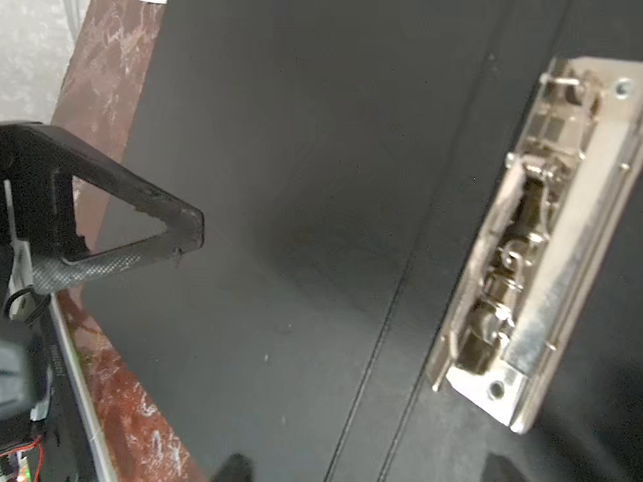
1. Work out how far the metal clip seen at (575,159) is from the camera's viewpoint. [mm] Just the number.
124
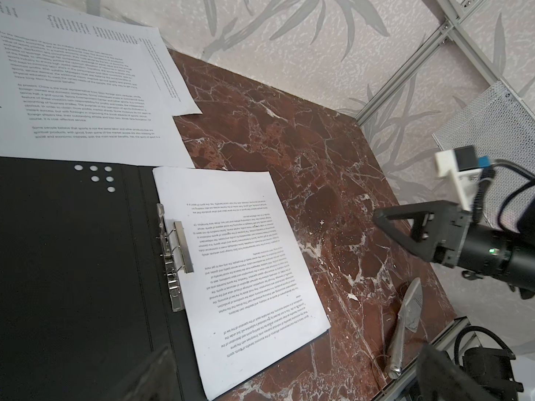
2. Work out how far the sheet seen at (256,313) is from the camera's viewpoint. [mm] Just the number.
358
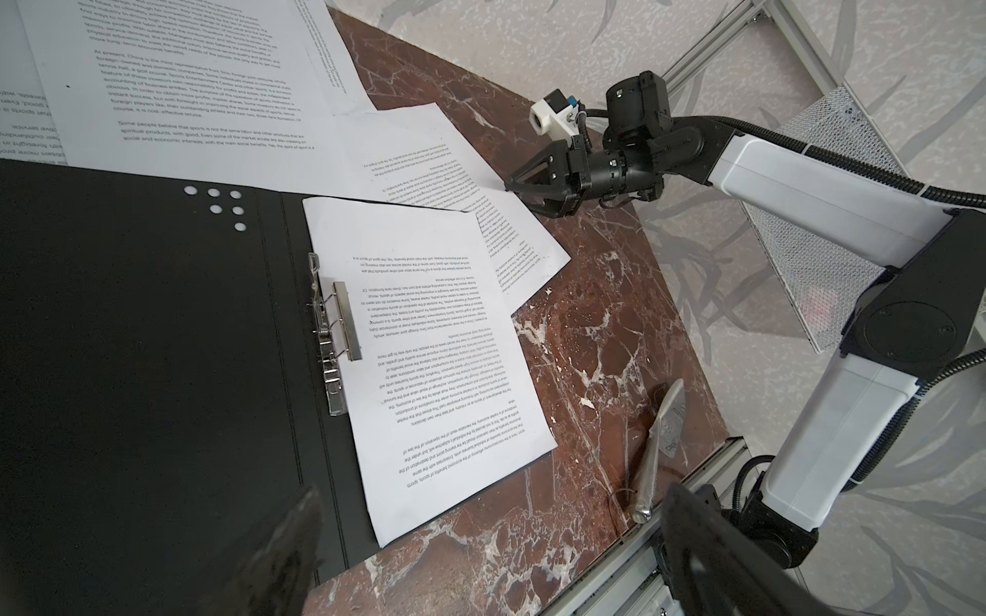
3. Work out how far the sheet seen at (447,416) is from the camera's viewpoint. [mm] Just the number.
342
